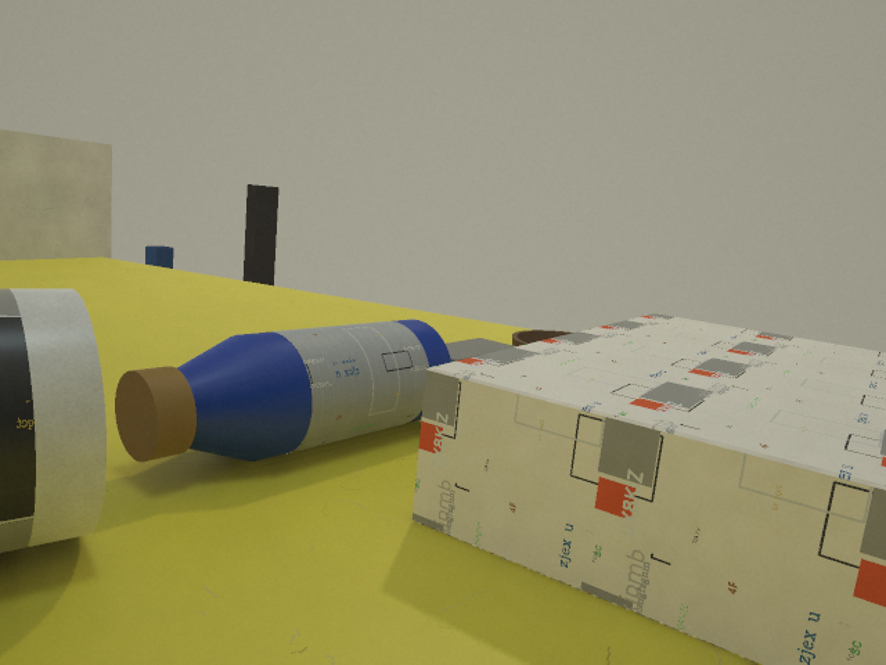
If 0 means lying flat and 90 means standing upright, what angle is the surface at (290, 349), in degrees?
around 31 deg
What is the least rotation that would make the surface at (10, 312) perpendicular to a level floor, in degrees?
around 66 deg
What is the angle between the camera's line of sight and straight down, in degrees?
around 79 deg
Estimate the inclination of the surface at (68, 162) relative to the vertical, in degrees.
around 0 deg
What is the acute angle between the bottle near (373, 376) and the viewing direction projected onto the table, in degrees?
around 40 deg
